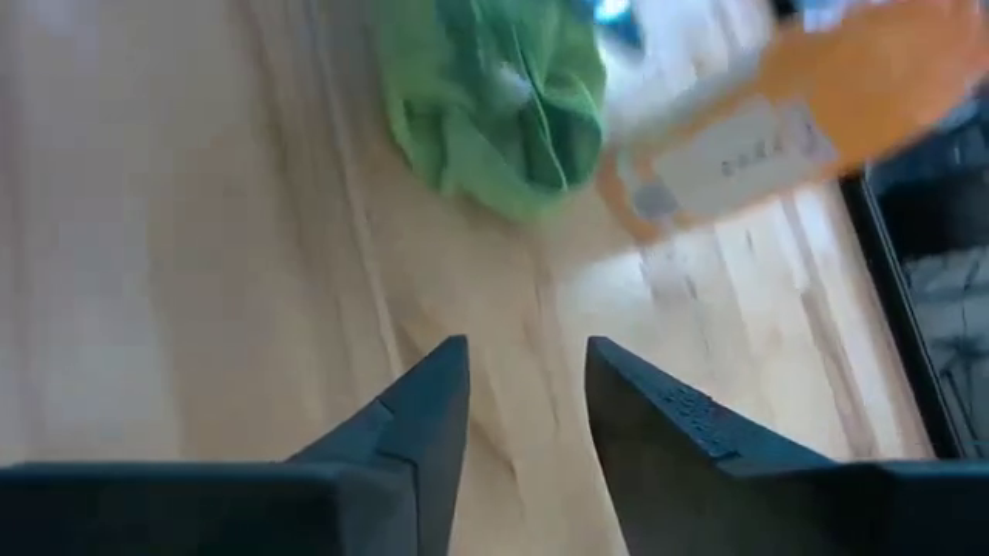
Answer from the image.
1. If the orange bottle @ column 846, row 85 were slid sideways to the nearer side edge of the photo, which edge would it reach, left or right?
right
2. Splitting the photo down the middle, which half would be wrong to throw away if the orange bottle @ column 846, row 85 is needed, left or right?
right
